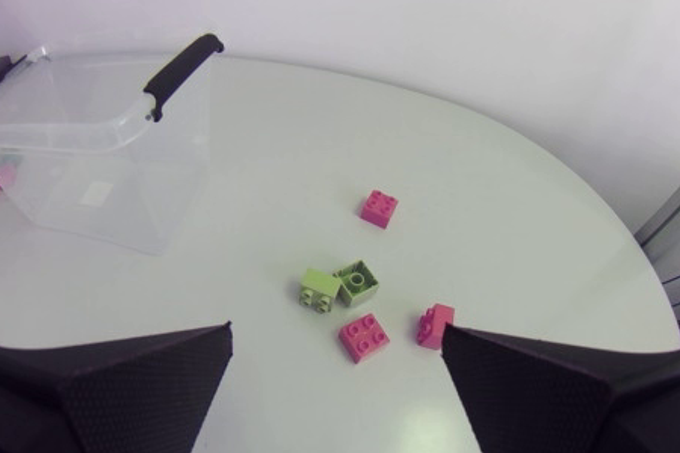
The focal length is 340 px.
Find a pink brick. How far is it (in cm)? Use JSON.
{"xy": [363, 337], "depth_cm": 28.4}
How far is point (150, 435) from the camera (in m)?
0.055
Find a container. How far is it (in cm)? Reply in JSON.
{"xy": [91, 151], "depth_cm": 16.8}
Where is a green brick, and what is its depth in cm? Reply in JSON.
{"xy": [319, 284], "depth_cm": 29.4}
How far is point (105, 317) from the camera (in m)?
0.271
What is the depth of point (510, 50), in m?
0.486
